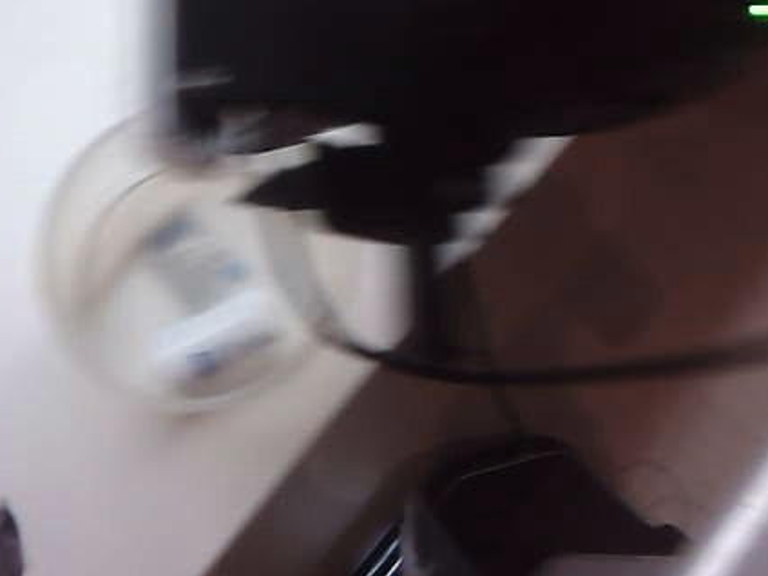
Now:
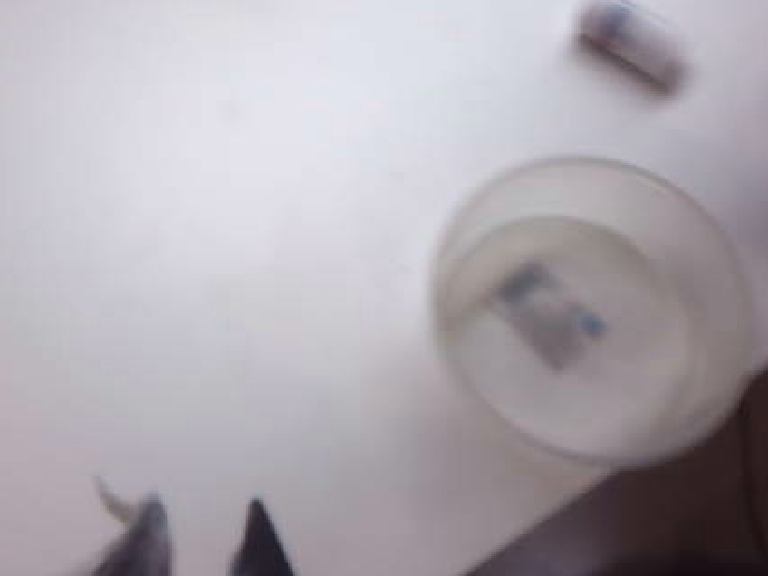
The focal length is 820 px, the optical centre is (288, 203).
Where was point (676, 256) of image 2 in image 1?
hidden
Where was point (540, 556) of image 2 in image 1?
[327, 489]
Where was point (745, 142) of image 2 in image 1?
hidden
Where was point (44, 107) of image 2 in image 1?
out of view
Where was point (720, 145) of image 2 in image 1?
hidden
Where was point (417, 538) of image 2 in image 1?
out of view
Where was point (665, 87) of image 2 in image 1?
hidden
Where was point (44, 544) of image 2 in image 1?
out of view
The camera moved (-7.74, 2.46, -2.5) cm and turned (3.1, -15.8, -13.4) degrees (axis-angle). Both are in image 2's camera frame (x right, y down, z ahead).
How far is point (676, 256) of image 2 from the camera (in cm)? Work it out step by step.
Match in image 1: hidden, so can't triangulate
Depth ≈ 48.9 cm
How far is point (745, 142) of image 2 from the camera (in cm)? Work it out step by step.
Match in image 1: hidden, so can't triangulate
Depth ≈ 50.8 cm
